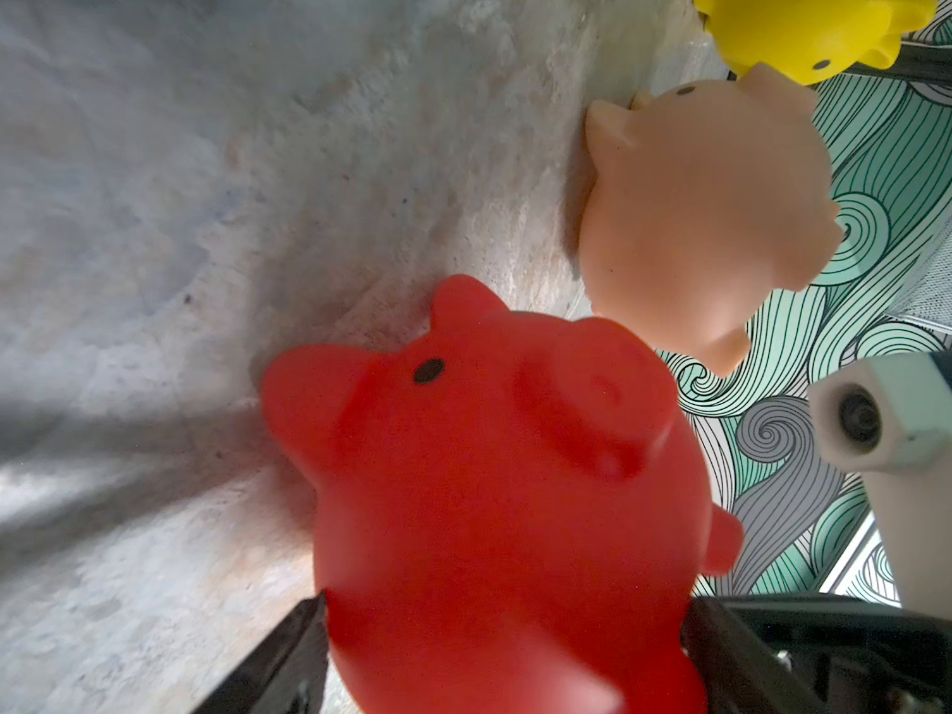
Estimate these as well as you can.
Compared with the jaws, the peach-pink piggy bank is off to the right.
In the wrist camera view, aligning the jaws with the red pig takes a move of 0.1 in right and 1.2 in up.
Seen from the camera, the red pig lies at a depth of 3.0 in.
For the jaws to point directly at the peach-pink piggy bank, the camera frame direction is up.
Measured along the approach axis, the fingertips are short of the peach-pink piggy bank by 4.5 in.
